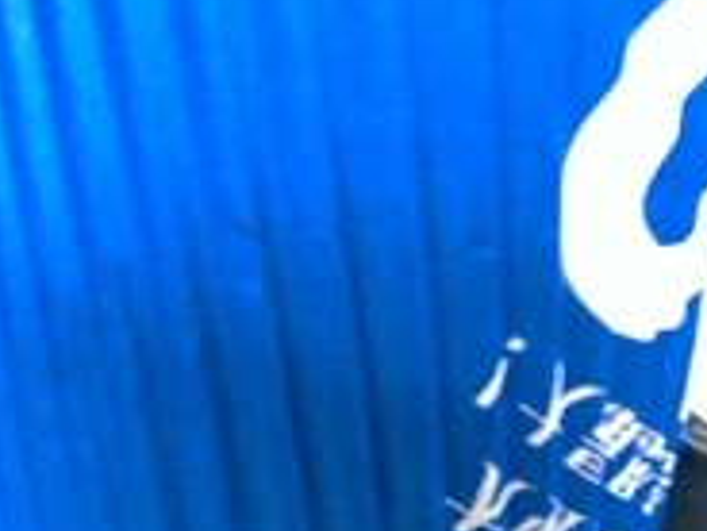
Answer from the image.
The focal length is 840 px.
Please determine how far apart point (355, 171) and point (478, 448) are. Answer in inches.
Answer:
Roughly 0.7 in
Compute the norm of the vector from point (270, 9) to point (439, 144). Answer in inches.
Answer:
Roughly 0.4 in
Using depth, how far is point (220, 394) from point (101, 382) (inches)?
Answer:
Roughly 0.3 in
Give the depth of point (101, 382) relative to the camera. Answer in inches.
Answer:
Roughly 1.9 in
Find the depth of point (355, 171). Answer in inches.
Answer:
Roughly 1.8 in
